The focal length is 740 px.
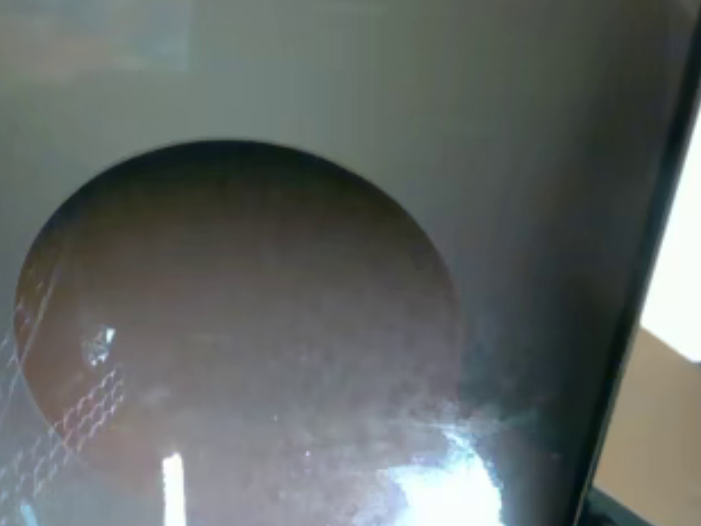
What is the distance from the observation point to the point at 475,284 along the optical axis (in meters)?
0.080

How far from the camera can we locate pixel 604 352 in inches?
3.32

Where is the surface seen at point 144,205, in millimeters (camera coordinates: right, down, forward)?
(-21, -6, 73)

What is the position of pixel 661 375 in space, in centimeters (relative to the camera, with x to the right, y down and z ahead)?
(37.9, 13.9, 97.2)

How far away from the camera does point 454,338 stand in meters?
0.082

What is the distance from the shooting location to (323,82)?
69 mm

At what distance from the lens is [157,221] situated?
7.4 centimetres

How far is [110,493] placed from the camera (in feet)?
0.286

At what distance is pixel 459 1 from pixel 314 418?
0.047 meters

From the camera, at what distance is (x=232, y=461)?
87mm

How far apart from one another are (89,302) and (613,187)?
55 millimetres

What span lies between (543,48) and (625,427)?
0.965 meters

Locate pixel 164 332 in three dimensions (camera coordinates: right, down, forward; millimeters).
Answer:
(-21, 8, 79)

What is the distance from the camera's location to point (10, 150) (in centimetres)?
6.9

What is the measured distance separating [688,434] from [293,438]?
3.186 ft

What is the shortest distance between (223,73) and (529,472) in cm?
5.8

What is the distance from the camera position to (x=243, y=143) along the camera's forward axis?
71 millimetres

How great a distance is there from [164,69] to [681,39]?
48 mm
